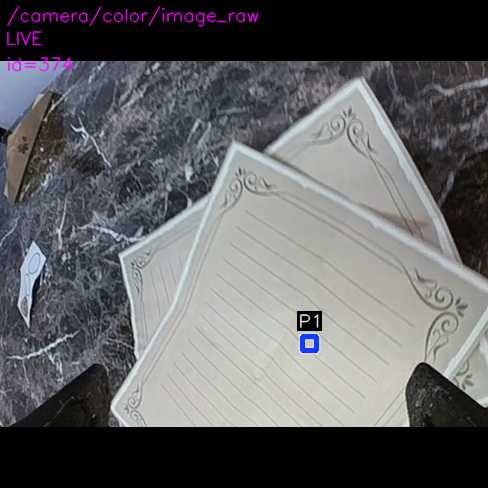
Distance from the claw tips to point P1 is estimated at 110 millimetres.
